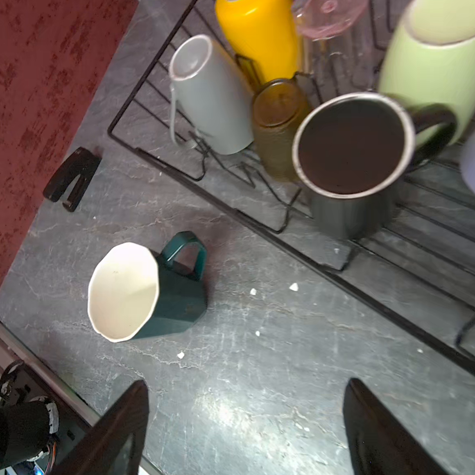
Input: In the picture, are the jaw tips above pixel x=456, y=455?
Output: Yes.
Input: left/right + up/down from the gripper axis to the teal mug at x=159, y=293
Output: Left by 72 mm; down by 55 mm.
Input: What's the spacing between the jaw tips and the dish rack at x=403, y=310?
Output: ~228 mm.
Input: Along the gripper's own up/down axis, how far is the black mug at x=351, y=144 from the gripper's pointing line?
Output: Up by 58 mm.
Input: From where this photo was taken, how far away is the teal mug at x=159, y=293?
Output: ~236 mm.
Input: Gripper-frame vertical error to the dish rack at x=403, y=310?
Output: Down by 85 mm.
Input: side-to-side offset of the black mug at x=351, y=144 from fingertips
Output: Right by 77 mm.
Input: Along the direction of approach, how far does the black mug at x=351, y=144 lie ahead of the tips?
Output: ~141 mm.
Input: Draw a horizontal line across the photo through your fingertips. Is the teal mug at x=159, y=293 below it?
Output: No.
